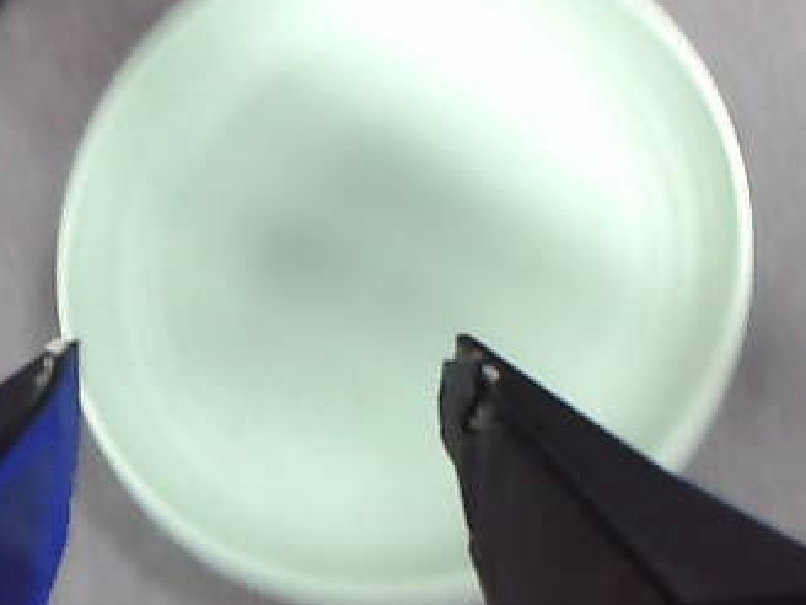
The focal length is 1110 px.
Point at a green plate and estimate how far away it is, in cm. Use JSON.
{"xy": [418, 126], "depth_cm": 35.0}
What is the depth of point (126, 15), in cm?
40.6
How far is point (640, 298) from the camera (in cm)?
30.5
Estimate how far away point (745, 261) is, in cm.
28.3
